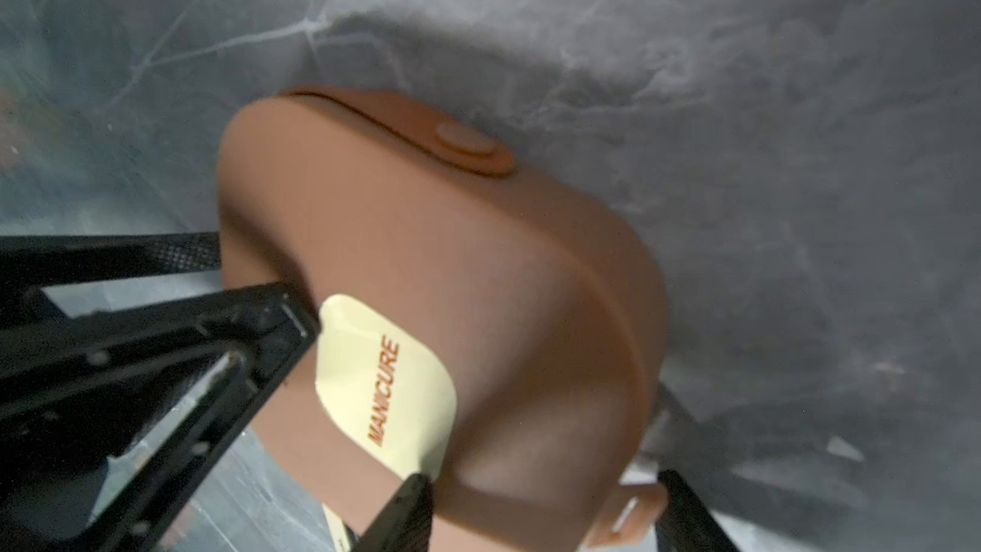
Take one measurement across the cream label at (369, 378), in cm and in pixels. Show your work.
Actual size ≈ 3.9 cm
Endpoints: (318, 339), (449, 439)
Size in pixels = √((449 − 318)² + (439 − 339)²) = 165 px
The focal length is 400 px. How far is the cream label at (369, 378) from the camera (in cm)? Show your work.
Depth = focal length × actual size / size in pixels = 400 × 3.9 / 165 = 9.5 cm
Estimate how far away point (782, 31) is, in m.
0.064
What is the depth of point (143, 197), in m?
0.164
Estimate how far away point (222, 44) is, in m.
0.118
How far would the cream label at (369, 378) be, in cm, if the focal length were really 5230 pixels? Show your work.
Depth = focal length × actual size / size in pixels = 5230 × 3.9 / 165 = 123.6 cm
